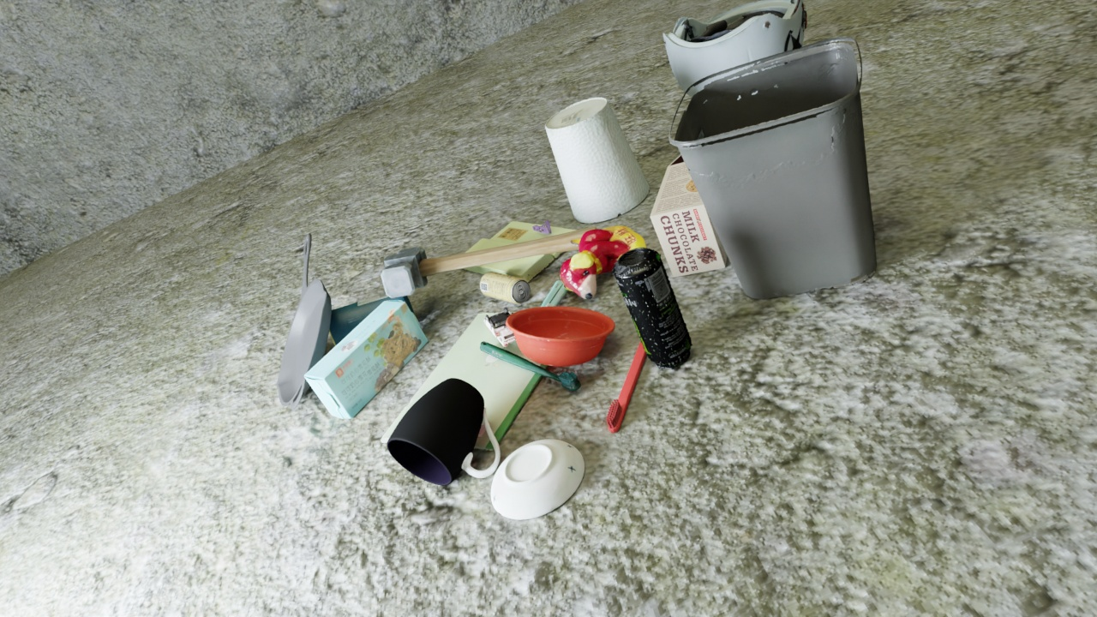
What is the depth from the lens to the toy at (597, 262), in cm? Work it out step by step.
Edges: (566, 288), (629, 227)
Physical span across the line of sight: about 12.2 cm
Apparent span = sqrt((629 - 566)^2 + (288 - 227)^2) = 88 px
Focal length: about 790 px
Depth = focal length * physical span / apparent span = 790 * 12.2 / 88 = 109.5 cm
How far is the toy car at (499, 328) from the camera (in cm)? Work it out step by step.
Edges: (496, 313), (503, 347)
Physical span across the line of sight: about 4.6 cm
Apparent span = sqrt((503 - 496)^2 + (347 - 313)^2) = 35 px
Depth = focal length * physical span / apparent span = 790 * 4.6 / 35 = 103.8 cm
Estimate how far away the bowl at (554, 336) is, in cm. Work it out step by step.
Edges: (506, 324), (615, 324)
Physical span across the line of sight: about 13.0 cm
Apparent span = 615 - 506 = 109 px
Depth = focal length * physical span / apparent span = 790 * 13.0 / 109 = 94.2 cm
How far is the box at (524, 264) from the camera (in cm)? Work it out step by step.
Edges: (466, 268), (573, 229)
Physical span across the line of sight: about 18.4 cm
Apparent span = sqrt((573 - 466)^2 + (268 - 229)^2) = 114 px
Depth = focal length * physical span / apparent span = 790 * 18.4 / 114 = 127.5 cm
